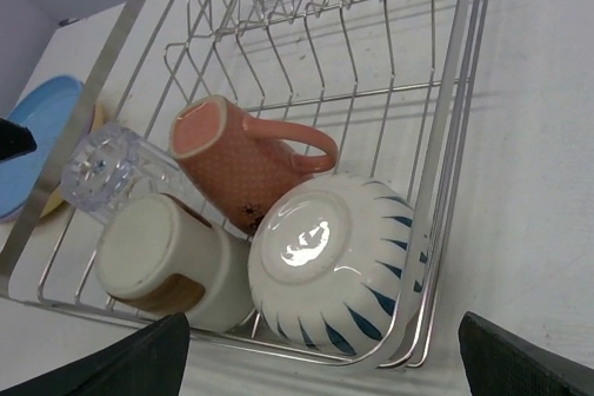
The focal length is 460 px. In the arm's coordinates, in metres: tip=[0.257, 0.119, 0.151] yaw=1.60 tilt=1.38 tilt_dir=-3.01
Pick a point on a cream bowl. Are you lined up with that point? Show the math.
Cream bowl: pixel (333, 263)
Spot straight below the gripper: (440, 392)
Error right in the image ≈ -0.026 m
Error up in the image ≈ 0.052 m
Image right, in the arm's axes = (cos(yaw), sin(yaw)) = (cos(1.60), sin(1.60)) = (-0.029, 1.000)
Image up, in the arm's axes = (-sin(yaw), cos(yaw)) = (-1.000, -0.029)
Move = error right * image right + error up * image up = -0.026 * (-0.029, 1.000) + 0.052 * (-1.000, -0.029) = (-0.051, -0.028) m
Target = tip + move = (0.257, 0.119) + (-0.051, -0.028) = (0.206, 0.091) m
Length of the move = sqrt((-0.051)^2 + (-0.028)^2) = 0.058 m
Lined up (within 0.02 m)? 0.058 >= 0.02, so no
